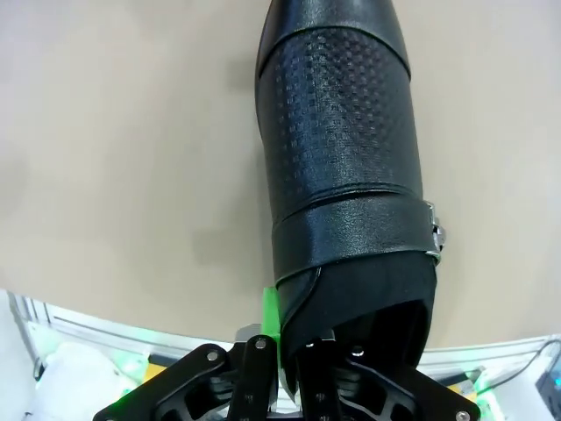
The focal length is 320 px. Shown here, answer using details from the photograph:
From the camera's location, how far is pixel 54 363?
38.9cm

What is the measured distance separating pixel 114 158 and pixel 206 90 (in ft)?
0.258

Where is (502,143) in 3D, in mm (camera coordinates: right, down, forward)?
(169, -55, 196)

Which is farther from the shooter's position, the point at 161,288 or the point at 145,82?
the point at 161,288

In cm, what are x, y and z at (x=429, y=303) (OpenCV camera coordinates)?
(5.3, 3.1, 10.2)

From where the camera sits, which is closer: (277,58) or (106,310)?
(277,58)

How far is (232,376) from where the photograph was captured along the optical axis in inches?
3.70

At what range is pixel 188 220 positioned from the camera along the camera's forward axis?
0.212 meters

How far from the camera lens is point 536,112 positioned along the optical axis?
0.186m

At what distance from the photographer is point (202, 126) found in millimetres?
190

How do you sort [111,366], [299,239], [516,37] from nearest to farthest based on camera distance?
[299,239] < [516,37] < [111,366]

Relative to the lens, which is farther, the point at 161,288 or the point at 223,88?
the point at 161,288

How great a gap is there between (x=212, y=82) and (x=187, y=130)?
34 millimetres

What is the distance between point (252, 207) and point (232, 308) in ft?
0.277

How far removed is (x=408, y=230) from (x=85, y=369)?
1.640 ft

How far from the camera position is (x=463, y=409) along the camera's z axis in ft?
0.223

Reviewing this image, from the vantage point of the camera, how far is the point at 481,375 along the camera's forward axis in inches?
18.47

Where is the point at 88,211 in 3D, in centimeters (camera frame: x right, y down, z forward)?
(-14.3, -0.3, 20.8)

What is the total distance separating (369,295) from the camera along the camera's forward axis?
0.097 meters

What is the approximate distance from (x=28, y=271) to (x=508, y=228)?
1.408ft

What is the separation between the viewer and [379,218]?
0.332 ft

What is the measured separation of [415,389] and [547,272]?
286 millimetres

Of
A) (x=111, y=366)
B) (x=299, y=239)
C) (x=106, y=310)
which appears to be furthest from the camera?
(x=111, y=366)
